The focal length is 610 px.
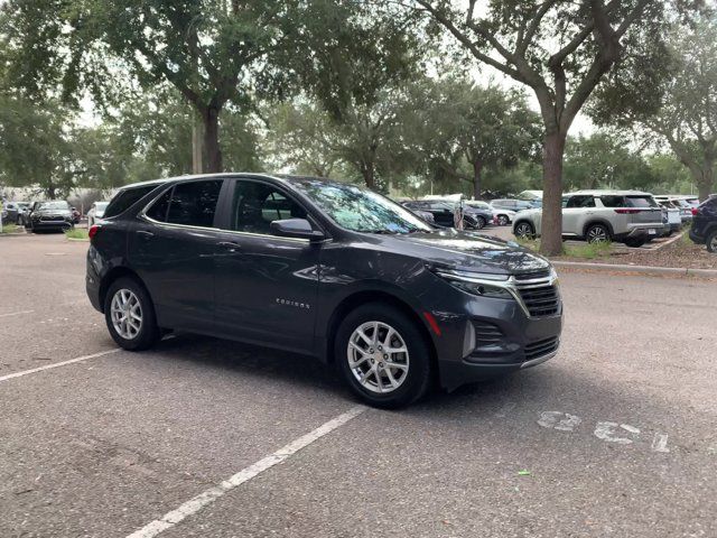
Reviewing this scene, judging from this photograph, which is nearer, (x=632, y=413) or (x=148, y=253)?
(x=632, y=413)

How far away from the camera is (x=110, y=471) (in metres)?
3.48

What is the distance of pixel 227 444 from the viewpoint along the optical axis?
385cm

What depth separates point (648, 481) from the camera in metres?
3.38

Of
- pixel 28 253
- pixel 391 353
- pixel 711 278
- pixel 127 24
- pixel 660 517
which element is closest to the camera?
pixel 660 517

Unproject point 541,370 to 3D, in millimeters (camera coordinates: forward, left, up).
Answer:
(5496, -1638, -906)

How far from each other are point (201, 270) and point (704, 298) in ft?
26.0

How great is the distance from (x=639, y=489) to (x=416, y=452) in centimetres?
124

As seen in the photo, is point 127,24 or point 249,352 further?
point 127,24

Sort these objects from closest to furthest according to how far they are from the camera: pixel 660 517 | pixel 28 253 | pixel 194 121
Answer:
pixel 660 517 < pixel 28 253 < pixel 194 121

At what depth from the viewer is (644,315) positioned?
26.5 feet

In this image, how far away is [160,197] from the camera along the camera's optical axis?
5969 millimetres

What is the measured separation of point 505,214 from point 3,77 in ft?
85.5

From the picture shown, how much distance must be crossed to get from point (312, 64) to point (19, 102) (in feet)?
75.5

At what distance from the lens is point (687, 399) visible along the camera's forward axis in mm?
4703

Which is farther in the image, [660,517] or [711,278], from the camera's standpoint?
[711,278]

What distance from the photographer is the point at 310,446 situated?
12.5 ft

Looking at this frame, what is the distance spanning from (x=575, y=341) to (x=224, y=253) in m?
3.82

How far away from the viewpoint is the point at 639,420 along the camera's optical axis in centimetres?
427

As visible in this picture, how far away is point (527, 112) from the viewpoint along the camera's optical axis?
4522cm

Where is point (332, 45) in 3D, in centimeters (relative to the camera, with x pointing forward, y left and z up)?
(1736, 74, 631)

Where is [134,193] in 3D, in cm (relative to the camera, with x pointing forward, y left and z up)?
(628, 228, 77)

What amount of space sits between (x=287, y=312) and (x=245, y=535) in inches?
85.3
